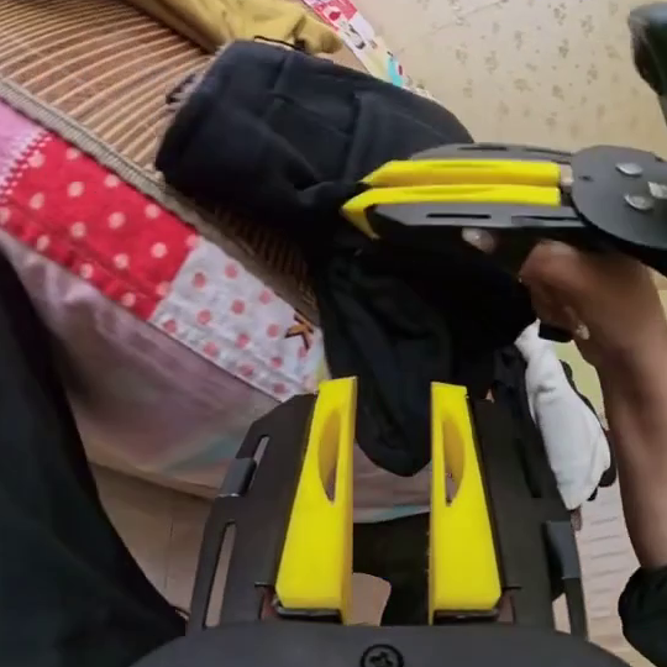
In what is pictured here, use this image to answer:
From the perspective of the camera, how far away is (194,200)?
0.711ft

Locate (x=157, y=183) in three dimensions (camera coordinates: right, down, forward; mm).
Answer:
(-112, -95, 200)

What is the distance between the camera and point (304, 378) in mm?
267

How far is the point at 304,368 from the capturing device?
0.877 ft

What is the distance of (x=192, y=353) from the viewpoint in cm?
22.2

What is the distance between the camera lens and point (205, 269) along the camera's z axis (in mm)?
219

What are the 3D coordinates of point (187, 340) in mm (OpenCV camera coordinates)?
(-94, 2, 217)

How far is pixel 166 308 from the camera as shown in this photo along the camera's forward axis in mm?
207

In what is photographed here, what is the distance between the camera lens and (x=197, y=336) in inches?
8.66

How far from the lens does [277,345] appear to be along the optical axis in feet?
0.83

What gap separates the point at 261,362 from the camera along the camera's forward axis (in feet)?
0.81

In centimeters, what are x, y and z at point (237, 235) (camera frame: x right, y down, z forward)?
(-6.7, -6.8, 23.6)
